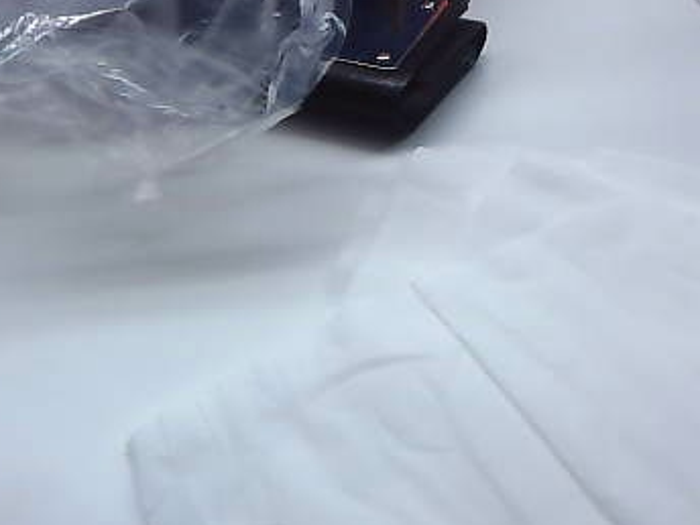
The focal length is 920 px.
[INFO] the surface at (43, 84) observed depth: 31 cm
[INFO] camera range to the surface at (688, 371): 26 cm
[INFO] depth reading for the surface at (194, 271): 32 cm
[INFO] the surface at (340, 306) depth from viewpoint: 29 cm
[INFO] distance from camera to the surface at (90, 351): 29 cm
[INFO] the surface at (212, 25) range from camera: 32 cm
